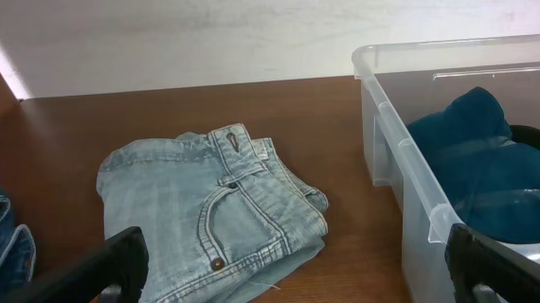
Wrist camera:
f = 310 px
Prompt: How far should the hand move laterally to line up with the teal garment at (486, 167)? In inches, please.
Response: For the teal garment at (486, 167): 6 in right.

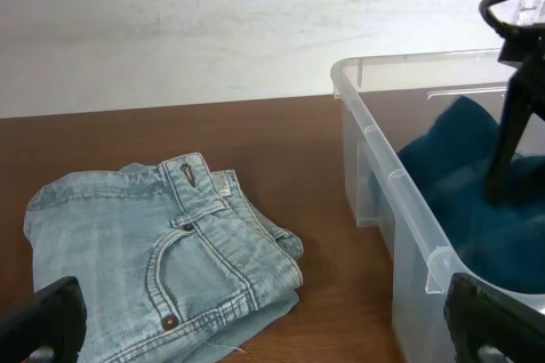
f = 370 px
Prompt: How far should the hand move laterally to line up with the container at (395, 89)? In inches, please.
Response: For the container at (395, 89): 5 in right.

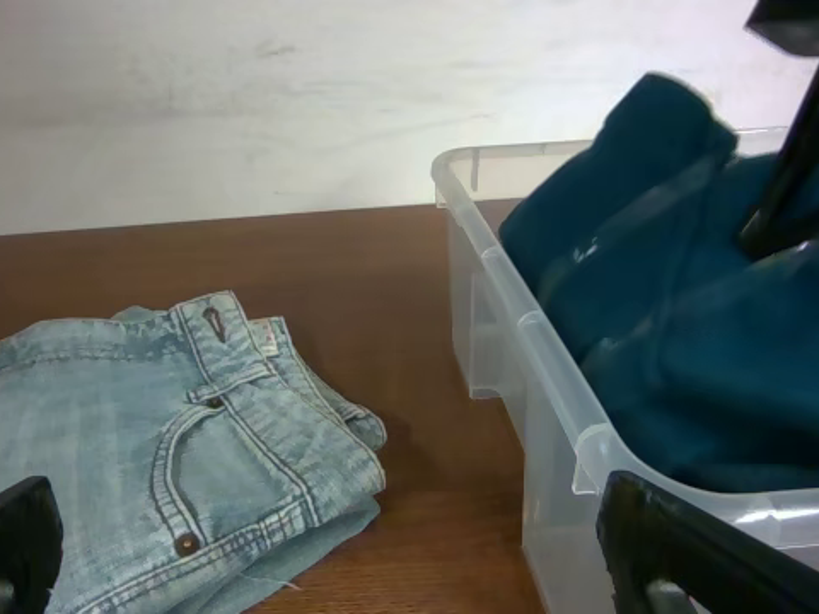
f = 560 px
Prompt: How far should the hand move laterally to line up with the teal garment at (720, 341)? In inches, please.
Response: For the teal garment at (720, 341): 6 in right.

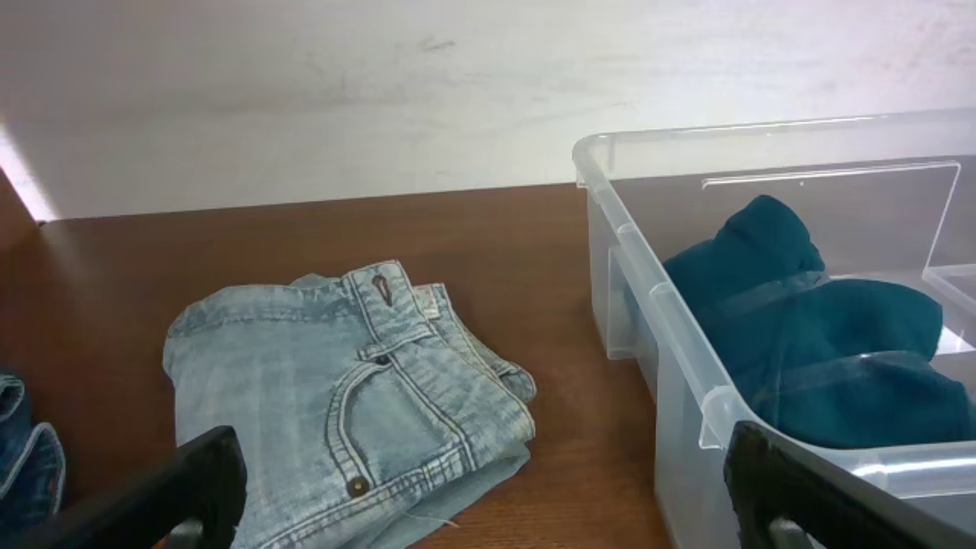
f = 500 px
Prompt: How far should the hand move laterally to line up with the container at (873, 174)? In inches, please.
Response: For the container at (873, 174): 11 in right.

